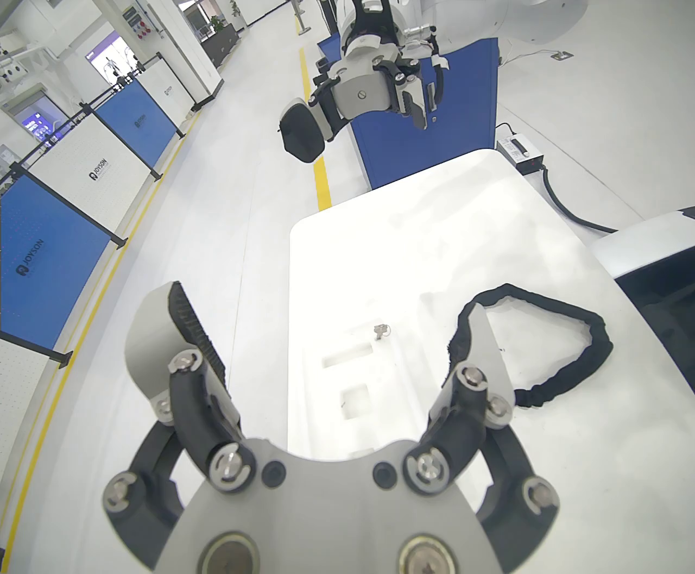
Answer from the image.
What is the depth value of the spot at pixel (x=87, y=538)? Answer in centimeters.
116.7 centimeters
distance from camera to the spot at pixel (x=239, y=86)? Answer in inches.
192.8 inches
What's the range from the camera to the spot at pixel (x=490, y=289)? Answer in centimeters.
46.7 centimeters
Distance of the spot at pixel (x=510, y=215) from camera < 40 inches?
Yes
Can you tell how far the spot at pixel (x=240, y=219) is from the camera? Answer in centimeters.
215.6 centimeters
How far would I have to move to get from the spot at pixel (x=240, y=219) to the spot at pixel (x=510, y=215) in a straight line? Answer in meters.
2.033 meters
